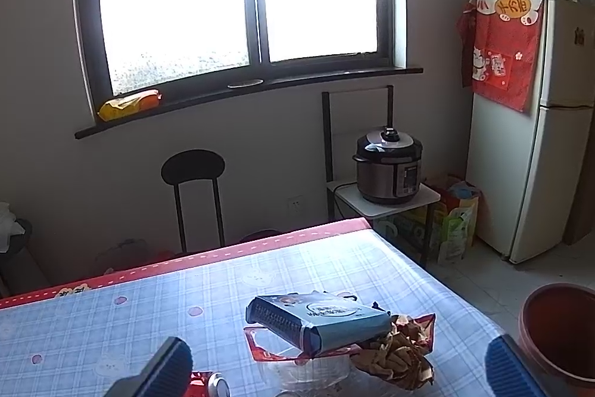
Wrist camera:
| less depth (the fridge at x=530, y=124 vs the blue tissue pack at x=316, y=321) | The blue tissue pack. |
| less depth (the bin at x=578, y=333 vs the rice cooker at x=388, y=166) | The bin. |
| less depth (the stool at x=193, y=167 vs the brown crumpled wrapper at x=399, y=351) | The brown crumpled wrapper. |
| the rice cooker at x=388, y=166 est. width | 264 millimeters. |
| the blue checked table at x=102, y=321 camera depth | 588 millimeters. |
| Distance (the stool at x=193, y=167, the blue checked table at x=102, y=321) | 778 millimeters. |
